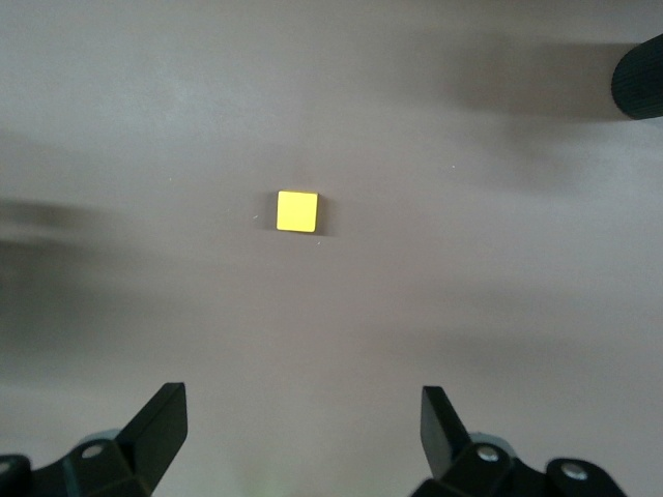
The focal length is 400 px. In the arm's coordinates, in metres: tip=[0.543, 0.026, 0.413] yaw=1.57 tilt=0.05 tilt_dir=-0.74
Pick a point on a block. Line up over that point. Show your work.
Block: pixel (297, 206)
Where the gripper would land: (333, 247)
Error right in the image ≈ -0.045 m
Error up in the image ≈ 0.060 m
Image right, in the arm's axes = (cos(yaw), sin(yaw)) = (cos(1.57), sin(1.57)) = (0.001, 1.000)
Image up, in the arm's axes = (-sin(yaw), cos(yaw)) = (-1.000, 0.001)
Move = error right × image right + error up × image up = -0.045 × (0.001, 1.000) + 0.060 × (-1.000, 0.001) = (-0.060, -0.045) m
New position = tip + move = (0.543, 0.026) + (-0.060, -0.045) = (0.483, -0.019) m
Length of the move = √((-0.060)² + (-0.045)²) = 0.075 m
Lined up before moving (within 0.02 m)? 0.075 ≥ 0.02, so no
